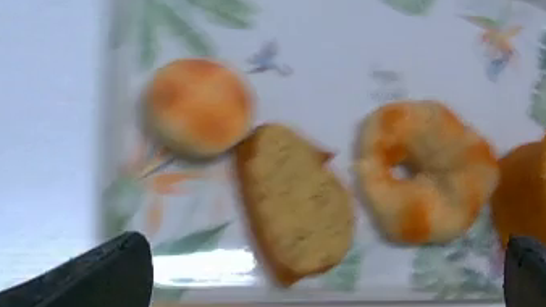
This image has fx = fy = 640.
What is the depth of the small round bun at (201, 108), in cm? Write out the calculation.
Physical size ≈ 6.5 cm
Endpoints: (144, 108), (252, 108)
Size in pixels = 252 - 144 = 108 px
Depth = focal length × physical size / size in pixels = 640 × 6.5 / 108 = 38.5 cm
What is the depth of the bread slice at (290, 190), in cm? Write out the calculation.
Physical size ≈ 9.9 cm
Endpoints: (265, 125), (323, 271)
Size in pixels = √((323 - 265)² + (271 - 125)²) = 157 px
Depth = focal length × physical size / size in pixels = 640 × 9.9 / 157 = 40.4 cm
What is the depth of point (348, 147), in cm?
45.2
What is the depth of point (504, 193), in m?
0.451
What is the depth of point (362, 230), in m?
0.438
